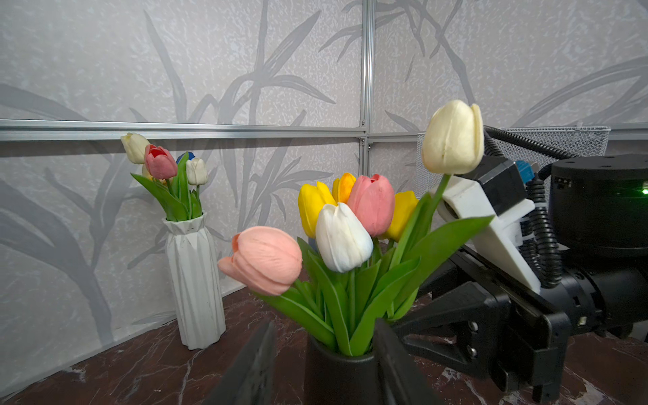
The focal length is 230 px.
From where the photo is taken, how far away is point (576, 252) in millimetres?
171

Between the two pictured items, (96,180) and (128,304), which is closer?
(96,180)

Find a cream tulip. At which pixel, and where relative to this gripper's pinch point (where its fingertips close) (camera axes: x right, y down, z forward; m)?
[452, 137], offset (0.075, -0.085, 0.035)

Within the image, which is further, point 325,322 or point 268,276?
point 325,322

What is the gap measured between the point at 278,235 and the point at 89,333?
591 millimetres

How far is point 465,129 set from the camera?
0.13 m

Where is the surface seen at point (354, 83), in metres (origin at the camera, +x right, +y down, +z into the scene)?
(0.117, -0.403, 0.831)

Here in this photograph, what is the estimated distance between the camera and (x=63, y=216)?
0.41 m

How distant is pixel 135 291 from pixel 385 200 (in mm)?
589

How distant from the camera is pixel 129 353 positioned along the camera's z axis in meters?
0.43

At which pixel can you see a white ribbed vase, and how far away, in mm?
(194, 280), 404 mm

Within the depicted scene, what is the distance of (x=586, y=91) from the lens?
474 millimetres

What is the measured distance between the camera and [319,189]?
0.626ft

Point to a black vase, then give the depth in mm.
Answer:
[336, 379], 172 mm

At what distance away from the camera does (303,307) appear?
6.35 inches

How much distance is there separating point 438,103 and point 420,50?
0.545 ft

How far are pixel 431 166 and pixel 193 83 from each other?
1.821 ft

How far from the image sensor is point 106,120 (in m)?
0.42

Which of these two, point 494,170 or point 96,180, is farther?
point 96,180

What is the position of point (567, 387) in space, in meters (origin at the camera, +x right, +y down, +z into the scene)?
(0.384, 0.273, 0.356)
